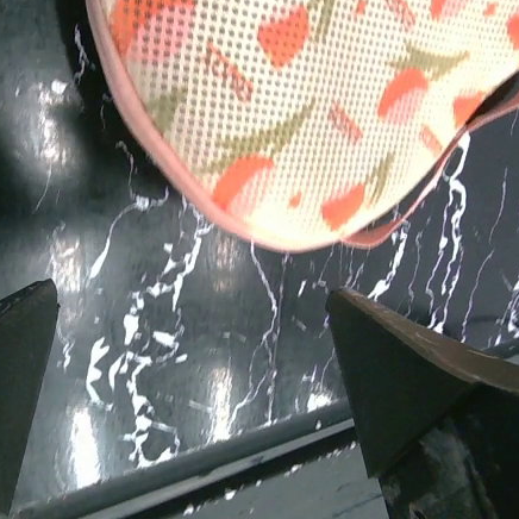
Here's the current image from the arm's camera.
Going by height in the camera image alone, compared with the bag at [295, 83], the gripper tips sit lower.
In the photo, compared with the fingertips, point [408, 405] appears lower.
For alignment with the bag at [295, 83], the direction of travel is right.
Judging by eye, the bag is 16.5 cm from the camera.
